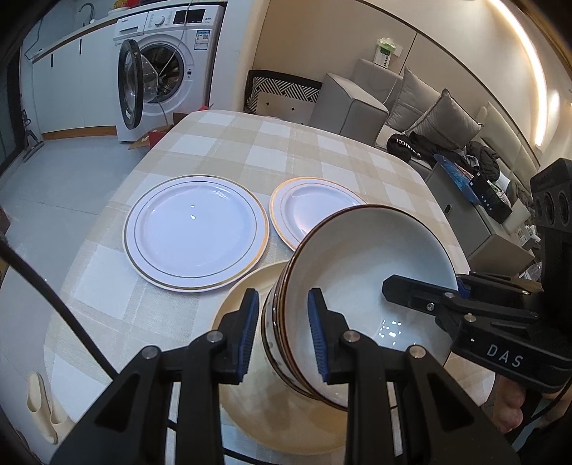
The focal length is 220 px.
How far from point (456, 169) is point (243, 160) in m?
0.864

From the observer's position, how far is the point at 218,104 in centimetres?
97.7

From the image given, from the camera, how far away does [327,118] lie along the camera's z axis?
105.4 cm

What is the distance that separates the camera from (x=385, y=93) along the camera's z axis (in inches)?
45.82

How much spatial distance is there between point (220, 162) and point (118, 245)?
22.1 cm

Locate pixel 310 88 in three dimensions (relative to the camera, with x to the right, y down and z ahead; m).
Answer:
(0.194, -1.077, 1.299)

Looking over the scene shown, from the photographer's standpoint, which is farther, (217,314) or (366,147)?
(366,147)

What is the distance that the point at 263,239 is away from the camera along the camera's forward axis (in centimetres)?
26.3

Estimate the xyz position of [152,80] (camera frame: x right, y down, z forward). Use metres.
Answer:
(-0.586, -0.708, 0.660)

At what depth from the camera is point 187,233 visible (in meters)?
0.249

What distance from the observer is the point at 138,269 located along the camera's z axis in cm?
19.7

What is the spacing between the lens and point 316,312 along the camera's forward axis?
9.6cm

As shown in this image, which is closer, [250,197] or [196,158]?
[250,197]

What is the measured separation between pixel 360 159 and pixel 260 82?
123.6cm

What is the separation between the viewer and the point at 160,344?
0.543 feet

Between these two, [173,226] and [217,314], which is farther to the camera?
[173,226]

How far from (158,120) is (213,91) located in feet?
1.149

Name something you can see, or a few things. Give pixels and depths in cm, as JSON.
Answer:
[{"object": "checked table", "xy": [321, 150], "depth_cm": 47.5}, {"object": "large plate", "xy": [195, 233], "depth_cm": 25.2}, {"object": "grey sofa", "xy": [353, 102], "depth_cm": 74.5}, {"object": "washing machine", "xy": [167, 68], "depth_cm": 74.8}, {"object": "cream plate", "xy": [250, 404], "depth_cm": 14.8}, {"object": "smaller plate", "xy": [307, 211], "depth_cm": 32.3}]
